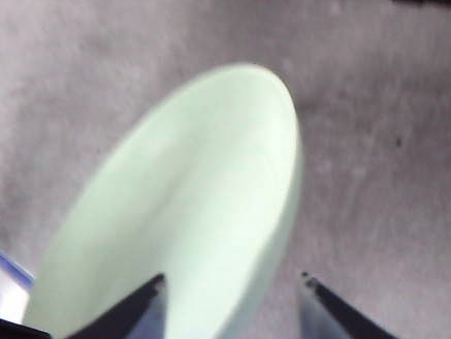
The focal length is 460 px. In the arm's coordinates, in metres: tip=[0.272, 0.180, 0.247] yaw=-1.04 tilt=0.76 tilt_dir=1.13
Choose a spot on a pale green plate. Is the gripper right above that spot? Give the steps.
Pale green plate: pixel (185, 226)
Spot straight below the gripper: (398, 308)
Offset right in the image ≈ -0.112 m
Offset up in the image ≈ 0.050 m
Image right, in the arm's axes = (cos(yaw), sin(yaw)) = (cos(-1.04), sin(-1.04)) = (0.506, -0.862)
Image up, in the arm's axes = (-sin(yaw), cos(yaw)) = (0.862, 0.506)
Move = offset right × image right + offset up × image up = -0.112 × (0.506, -0.862) + 0.050 × (0.862, 0.506) = (-0.014, 0.122) m
New position = tip + move = (0.272, 0.180) + (-0.014, 0.122) = (0.258, 0.302) m
Distance to move = √((-0.014)² + 0.122²) = 0.123 m
Lined up (within 0.02 m)? 0.123 ≥ 0.02, so no
